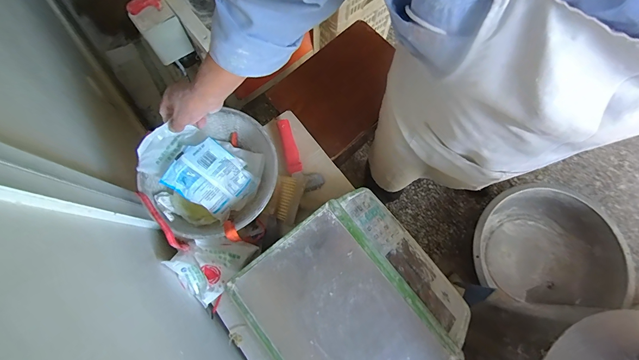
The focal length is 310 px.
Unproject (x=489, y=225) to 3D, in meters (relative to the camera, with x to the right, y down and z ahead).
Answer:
(0.687, 0.185, 1.257)

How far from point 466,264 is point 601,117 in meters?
1.079

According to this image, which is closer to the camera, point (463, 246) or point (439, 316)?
point (439, 316)

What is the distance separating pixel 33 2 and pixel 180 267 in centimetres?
136.3

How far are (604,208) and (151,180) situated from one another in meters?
1.626

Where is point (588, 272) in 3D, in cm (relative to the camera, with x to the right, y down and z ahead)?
(99.3, 34.2, 114.9)

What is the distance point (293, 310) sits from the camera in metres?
0.499

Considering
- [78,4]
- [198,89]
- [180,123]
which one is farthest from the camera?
[78,4]

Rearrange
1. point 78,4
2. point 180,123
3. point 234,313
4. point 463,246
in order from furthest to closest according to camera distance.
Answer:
point 78,4, point 463,246, point 234,313, point 180,123

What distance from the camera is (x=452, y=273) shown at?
1189mm

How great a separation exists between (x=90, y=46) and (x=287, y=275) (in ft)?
4.991

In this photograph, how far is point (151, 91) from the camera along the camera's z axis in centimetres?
137.1

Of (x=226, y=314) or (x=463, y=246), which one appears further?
(x=463, y=246)

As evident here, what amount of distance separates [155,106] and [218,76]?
3.488 feet

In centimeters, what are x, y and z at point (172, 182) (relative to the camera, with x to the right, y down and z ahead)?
(-26.2, 0.5, 55.5)

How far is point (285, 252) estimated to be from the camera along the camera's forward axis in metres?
0.524

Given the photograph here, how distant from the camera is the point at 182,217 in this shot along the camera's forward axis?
595mm

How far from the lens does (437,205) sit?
1.286 m

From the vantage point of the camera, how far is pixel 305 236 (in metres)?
0.532

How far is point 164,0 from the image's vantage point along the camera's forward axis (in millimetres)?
779

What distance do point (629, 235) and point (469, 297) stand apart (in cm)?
89.0

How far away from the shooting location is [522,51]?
20.9 cm
